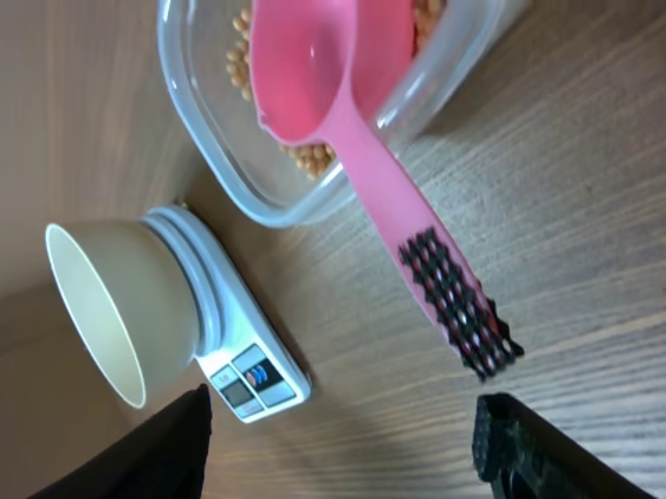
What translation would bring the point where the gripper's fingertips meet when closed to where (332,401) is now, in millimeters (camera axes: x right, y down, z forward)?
(-4, 86, 262)

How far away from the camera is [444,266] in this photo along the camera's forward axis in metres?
0.116

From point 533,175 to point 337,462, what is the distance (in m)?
0.307

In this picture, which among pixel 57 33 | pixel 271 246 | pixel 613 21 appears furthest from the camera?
pixel 57 33

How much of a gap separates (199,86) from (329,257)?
5.10 inches

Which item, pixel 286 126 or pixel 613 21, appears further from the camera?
pixel 286 126

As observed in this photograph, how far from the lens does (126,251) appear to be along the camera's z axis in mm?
341

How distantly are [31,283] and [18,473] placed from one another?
39.5 centimetres

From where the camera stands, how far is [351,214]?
10.38 inches

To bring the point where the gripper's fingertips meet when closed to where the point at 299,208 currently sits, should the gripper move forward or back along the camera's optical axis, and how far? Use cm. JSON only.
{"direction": "forward", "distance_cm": 7.9}

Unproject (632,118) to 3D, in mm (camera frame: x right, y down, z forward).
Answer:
(102, -45, 148)

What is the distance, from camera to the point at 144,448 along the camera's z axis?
6.8 centimetres

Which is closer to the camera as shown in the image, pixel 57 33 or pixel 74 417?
pixel 57 33

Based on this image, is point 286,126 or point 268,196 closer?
point 286,126

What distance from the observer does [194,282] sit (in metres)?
0.366

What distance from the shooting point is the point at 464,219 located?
0.689ft

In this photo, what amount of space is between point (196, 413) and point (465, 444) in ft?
0.736

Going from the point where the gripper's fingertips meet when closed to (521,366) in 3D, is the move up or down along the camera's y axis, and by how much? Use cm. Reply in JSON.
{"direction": "down", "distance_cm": 2.3}

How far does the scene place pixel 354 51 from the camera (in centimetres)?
13.2

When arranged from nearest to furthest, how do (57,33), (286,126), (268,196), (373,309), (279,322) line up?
(286,126) < (268,196) < (373,309) < (279,322) < (57,33)

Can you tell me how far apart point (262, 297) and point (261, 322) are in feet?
0.070

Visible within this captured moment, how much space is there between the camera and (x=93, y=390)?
3.437ft

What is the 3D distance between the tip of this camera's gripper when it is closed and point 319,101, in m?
0.125

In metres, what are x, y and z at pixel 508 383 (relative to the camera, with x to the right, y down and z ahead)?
(0.090, 0.068, 0.226)

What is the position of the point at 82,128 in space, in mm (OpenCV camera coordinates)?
(-296, -144, 541)

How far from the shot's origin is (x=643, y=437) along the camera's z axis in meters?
0.185
